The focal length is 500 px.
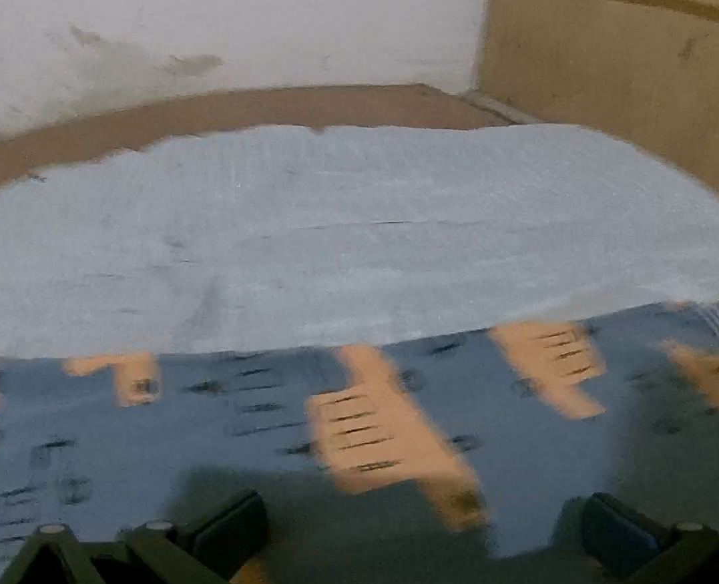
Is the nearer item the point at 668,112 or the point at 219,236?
the point at 219,236

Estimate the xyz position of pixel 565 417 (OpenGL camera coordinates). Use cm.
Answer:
(7.8, -4.6, -17.2)

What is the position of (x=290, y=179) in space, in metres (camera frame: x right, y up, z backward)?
(-0.057, 0.093, -0.399)

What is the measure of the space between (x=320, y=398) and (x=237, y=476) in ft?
0.152

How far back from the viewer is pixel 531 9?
1.051 metres

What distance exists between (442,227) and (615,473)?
22.6 centimetres

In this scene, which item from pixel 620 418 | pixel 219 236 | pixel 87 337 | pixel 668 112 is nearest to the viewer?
pixel 620 418

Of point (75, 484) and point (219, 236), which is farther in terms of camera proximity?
point (219, 236)

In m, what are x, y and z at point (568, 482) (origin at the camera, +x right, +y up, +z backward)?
(0.069, -0.062, -0.145)

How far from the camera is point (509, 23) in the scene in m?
1.151

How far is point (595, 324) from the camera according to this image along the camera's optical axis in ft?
0.757

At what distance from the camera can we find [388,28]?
48.38 inches

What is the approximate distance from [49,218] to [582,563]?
0.451 meters

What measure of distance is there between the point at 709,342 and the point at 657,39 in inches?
30.71

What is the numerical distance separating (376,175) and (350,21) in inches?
39.60

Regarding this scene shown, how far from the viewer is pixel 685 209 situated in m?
0.432

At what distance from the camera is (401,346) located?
0.687ft

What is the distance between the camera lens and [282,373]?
19.5 cm

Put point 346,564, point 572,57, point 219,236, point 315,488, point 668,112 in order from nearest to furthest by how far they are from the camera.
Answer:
point 346,564 → point 315,488 → point 219,236 → point 668,112 → point 572,57

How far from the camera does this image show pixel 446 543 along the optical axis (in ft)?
0.423

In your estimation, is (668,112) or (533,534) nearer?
(533,534)

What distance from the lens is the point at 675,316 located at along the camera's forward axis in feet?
0.781

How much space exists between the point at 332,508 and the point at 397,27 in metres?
1.358
